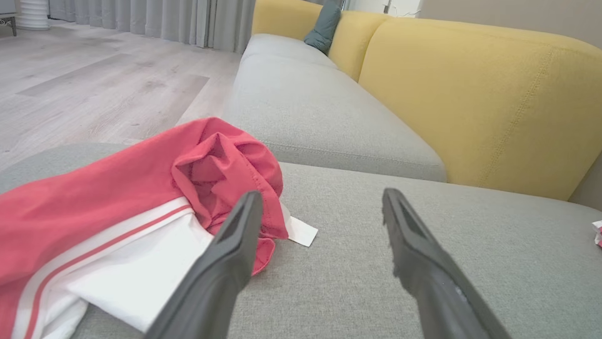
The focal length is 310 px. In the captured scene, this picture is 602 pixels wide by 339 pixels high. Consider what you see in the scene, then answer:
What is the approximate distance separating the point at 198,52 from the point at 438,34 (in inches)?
104.90

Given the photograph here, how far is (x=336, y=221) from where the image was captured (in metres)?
0.35

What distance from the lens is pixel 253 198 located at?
0.10 meters

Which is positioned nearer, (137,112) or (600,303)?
(600,303)

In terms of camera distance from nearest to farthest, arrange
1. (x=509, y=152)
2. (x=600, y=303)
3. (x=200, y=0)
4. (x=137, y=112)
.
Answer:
1. (x=600, y=303)
2. (x=509, y=152)
3. (x=137, y=112)
4. (x=200, y=0)

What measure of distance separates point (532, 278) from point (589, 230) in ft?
0.88

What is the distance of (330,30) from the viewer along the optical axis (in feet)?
7.56

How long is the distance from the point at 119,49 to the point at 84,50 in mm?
296

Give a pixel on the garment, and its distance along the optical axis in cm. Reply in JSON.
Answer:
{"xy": [76, 235], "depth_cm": 21.8}

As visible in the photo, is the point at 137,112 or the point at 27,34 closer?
the point at 137,112

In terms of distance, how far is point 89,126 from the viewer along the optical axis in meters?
1.28

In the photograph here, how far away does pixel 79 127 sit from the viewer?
4.110ft

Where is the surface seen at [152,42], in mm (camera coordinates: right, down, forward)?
(-1463, -1262, 3098)

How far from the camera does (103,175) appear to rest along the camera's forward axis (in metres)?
0.24

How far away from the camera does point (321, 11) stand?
2.45 meters

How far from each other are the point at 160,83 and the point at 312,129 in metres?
1.62

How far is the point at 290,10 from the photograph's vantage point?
261.3cm

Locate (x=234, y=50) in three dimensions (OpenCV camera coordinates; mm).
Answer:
(-763, -1384, 3604)
